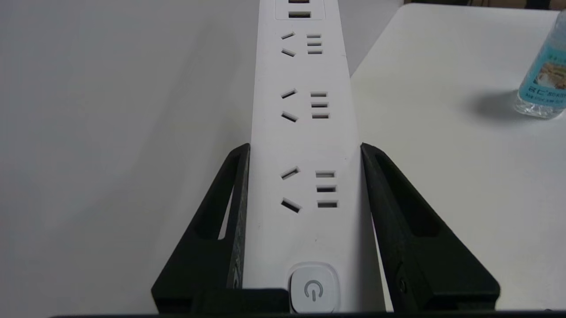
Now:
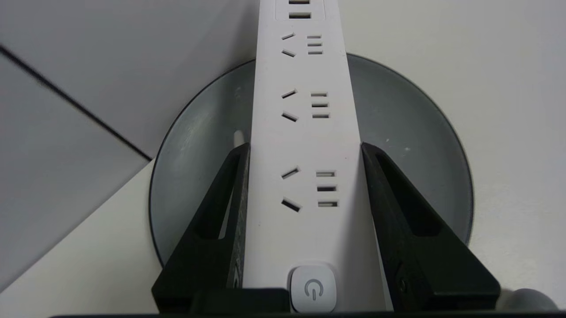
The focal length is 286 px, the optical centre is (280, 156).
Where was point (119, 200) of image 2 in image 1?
out of view
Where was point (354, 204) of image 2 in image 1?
moved
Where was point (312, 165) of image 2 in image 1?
moved
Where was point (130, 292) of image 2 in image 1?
out of view
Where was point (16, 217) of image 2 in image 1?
out of view
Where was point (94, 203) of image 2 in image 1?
out of view
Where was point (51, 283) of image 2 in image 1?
out of view
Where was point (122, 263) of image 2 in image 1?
out of view
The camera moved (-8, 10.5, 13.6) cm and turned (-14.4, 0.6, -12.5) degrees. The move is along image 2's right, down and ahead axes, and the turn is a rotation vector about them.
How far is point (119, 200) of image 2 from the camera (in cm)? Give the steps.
Same point in image 1: out of view, so can't triangulate
Estimated depth ~ 24.2 cm
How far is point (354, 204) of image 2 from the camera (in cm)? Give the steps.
Same point in image 1: it moved, so can't triangulate
Estimated depth ~ 10.8 cm
